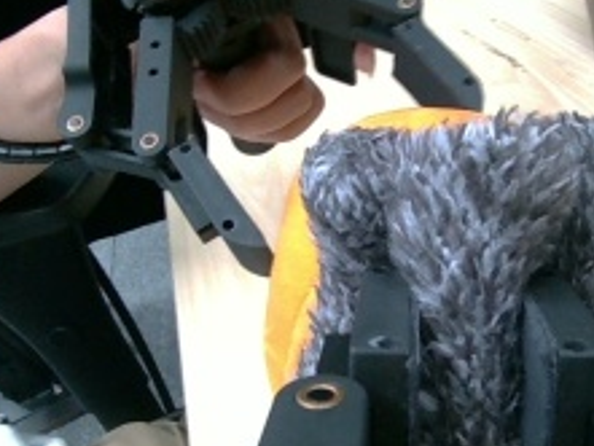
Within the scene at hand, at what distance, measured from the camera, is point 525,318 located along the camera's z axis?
0.077 metres

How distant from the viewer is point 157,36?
19.9 cm

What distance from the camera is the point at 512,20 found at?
44.3 centimetres

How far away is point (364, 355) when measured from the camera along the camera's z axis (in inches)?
2.68

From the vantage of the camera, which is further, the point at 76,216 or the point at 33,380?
the point at 33,380

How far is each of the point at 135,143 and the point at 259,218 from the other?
201 mm

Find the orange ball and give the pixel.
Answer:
[294, 288]

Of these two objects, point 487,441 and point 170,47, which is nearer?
point 487,441

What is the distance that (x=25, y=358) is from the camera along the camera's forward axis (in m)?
1.429

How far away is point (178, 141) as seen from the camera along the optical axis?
0.187 meters

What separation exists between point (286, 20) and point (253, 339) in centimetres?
15.4

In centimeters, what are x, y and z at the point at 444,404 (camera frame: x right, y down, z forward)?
(2.1, 2.5, 7.8)

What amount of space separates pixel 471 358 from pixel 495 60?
1.229 ft

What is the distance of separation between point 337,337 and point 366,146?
2.9 centimetres

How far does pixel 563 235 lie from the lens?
8.3 cm

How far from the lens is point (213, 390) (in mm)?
285

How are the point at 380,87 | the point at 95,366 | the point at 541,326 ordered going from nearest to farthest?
the point at 541,326 < the point at 380,87 < the point at 95,366

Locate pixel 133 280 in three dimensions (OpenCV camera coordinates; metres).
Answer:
(-0.428, 0.159, 1.658)
